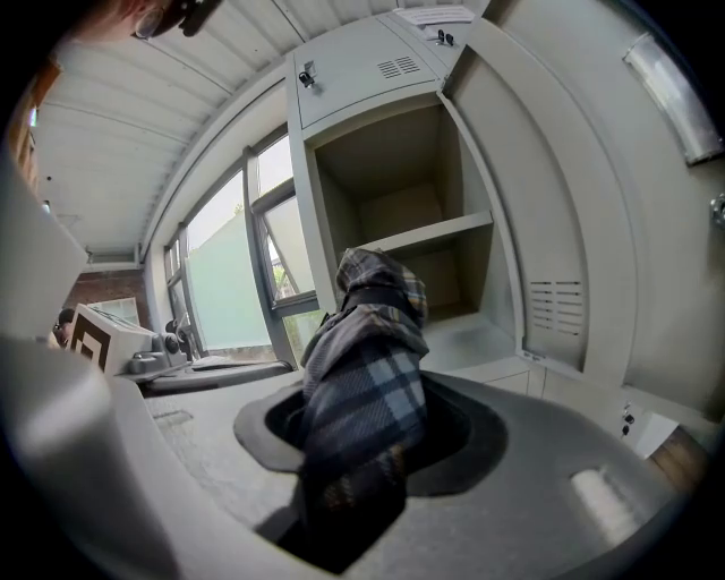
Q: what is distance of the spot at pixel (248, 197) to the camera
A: 1.182 metres or so.
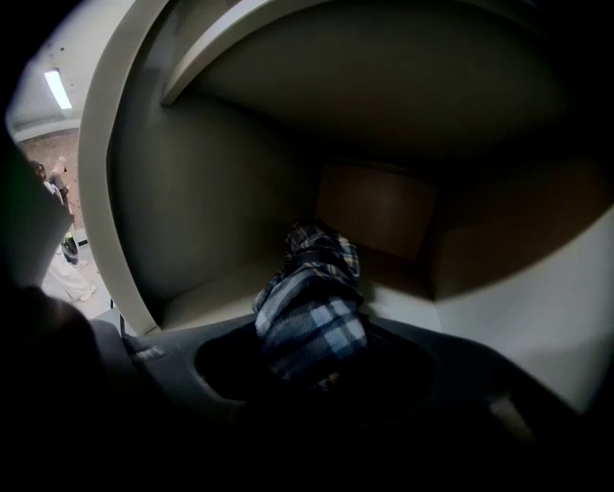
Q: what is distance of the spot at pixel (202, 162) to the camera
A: 0.116 metres or so.
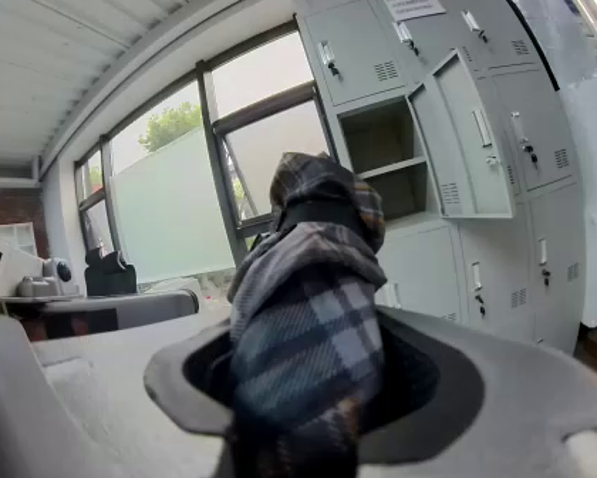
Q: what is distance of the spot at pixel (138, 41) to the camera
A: 1.185 metres or so.
